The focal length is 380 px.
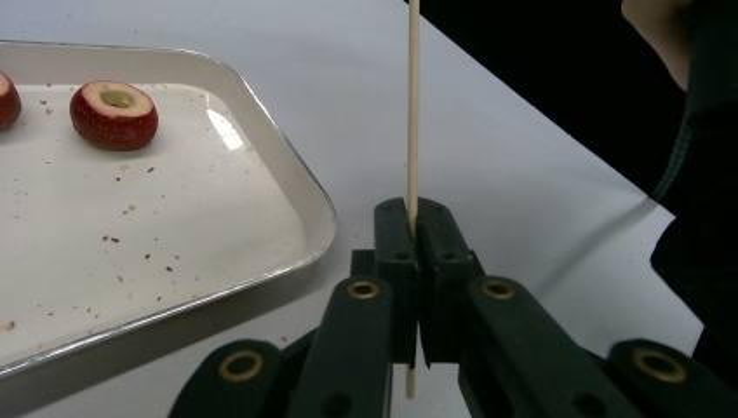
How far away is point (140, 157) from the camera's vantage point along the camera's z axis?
16.7 centimetres

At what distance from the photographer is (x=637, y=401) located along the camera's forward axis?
0.052 metres

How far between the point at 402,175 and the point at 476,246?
62 mm

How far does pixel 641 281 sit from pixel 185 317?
27.8 centimetres

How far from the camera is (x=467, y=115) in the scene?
1.103 feet

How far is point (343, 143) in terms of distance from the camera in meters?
0.238

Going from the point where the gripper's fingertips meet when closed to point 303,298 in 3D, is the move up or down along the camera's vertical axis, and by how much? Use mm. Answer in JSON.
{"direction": "down", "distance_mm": 29}

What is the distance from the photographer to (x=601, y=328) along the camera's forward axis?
0.208 m

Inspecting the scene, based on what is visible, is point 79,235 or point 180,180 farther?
point 180,180

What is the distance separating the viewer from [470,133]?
315 mm

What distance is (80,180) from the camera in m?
0.149

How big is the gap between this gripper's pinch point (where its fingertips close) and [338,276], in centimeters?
6.3

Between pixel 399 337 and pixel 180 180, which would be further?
pixel 180 180

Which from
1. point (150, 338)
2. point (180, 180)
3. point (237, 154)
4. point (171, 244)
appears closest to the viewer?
point (150, 338)

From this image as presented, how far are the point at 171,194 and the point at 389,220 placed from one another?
11.2cm

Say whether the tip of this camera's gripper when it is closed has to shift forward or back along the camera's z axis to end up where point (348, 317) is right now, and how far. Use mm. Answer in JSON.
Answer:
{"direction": "back", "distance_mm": 50}

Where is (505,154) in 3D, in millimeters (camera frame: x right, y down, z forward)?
(113, -46, 312)

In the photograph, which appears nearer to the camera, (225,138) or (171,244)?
(171,244)

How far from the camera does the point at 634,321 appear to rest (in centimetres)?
22.2

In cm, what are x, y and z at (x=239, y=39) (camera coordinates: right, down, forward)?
(-9.7, -12.7, 28.0)

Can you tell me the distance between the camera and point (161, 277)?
13.5cm

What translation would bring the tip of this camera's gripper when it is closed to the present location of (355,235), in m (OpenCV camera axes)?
(-0.016, 0.006, 0.075)

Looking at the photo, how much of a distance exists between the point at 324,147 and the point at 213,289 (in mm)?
116

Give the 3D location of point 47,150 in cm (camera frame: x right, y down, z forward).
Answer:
(-13.1, -2.4, 15.2)

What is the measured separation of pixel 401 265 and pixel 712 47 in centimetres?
10.6

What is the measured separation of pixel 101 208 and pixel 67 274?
30 mm

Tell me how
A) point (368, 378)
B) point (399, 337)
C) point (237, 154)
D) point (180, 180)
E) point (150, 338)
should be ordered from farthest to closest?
point (237, 154) → point (180, 180) → point (150, 338) → point (399, 337) → point (368, 378)
